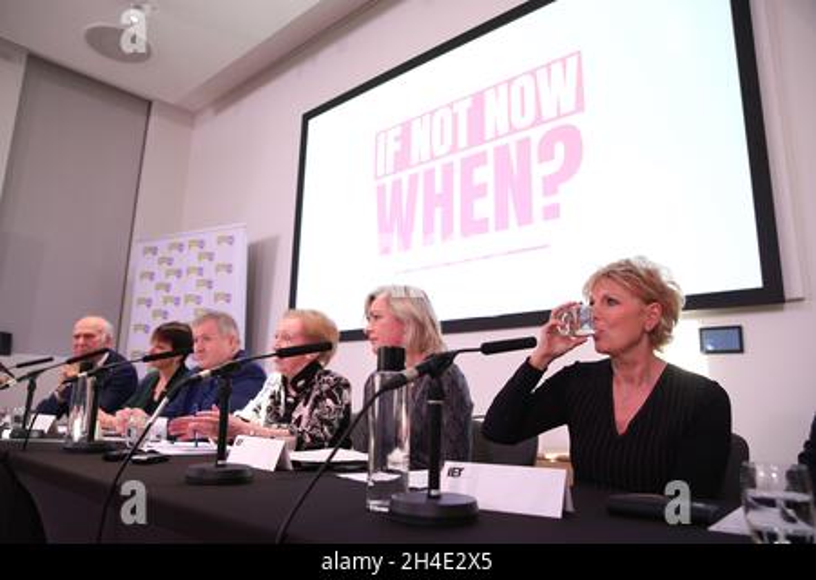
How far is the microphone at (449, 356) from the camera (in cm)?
84.8
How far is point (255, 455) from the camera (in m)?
1.282
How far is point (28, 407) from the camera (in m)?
1.992
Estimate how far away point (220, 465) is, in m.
1.051
